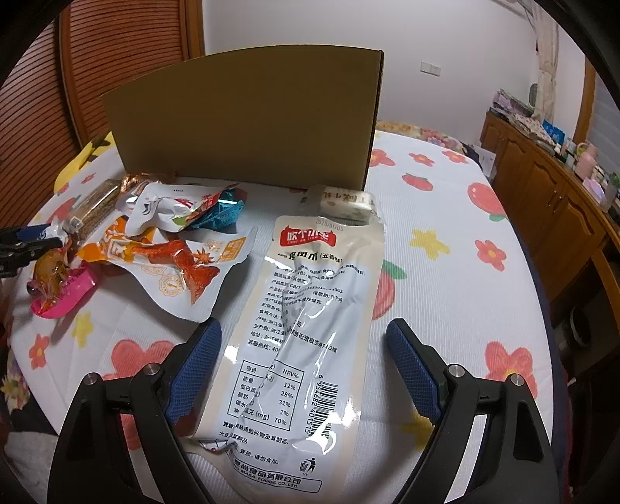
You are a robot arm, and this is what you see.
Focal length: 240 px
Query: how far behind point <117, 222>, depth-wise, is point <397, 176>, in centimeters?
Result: 6.6 cm
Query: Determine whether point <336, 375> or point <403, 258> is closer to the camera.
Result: point <336, 375>
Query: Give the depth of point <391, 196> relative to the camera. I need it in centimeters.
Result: 19.9 cm
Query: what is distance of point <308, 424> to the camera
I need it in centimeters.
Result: 7.5 cm
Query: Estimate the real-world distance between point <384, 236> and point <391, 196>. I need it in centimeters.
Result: 5.6 cm
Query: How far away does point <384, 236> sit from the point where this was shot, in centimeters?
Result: 16.4 cm
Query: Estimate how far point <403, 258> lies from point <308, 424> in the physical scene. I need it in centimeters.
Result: 11.8 cm
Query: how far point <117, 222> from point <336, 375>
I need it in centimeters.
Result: 20.3 cm
